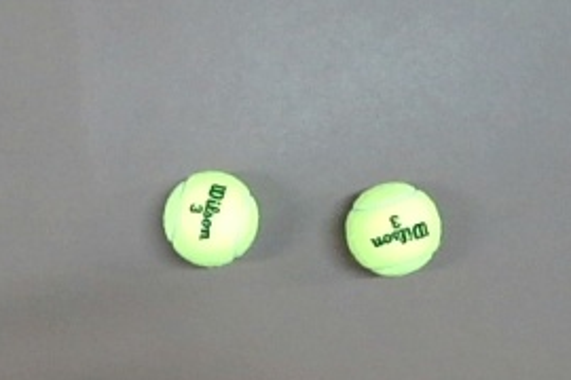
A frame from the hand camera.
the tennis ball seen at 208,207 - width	6.6 cm
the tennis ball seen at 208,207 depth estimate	56.8 cm
